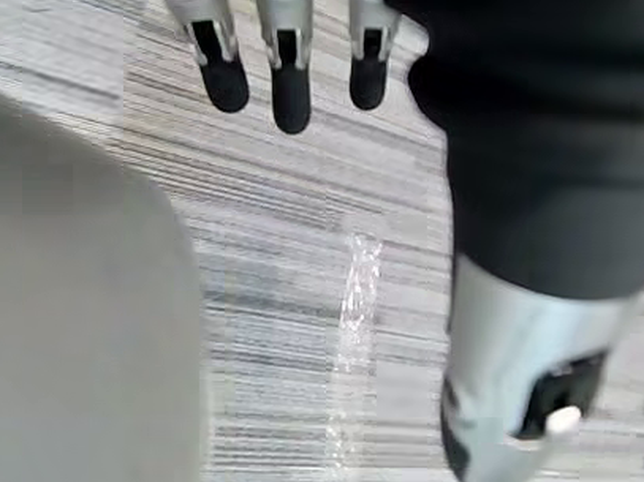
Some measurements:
### I want to know how far the surface at (x=589, y=241) is from the camera. No need to be exact. Say it as you would aloud.
Six centimetres

### Answer this for the image: the surface at (x=378, y=457) closer to the camera than the surface at (x=106, y=267)? Yes or no?
No

### For my depth test, please say which of the surface at (x=416, y=411) and the surface at (x=206, y=124) is the farther object.
The surface at (x=416, y=411)

### What's the camera depth reading for the surface at (x=222, y=424)? No need to be exact. Say it as you would aloud.
Fifty-six centimetres

### What's the straight distance from the surface at (x=222, y=424) over to the surface at (x=378, y=457)? No need to be exact. Say it as you would aloud.
Twenty-two centimetres

### Please tell me the depth of the surface at (x=56, y=147) as seen from the camera. No need to be exact. Say it as you would aloud.
Thirteen centimetres

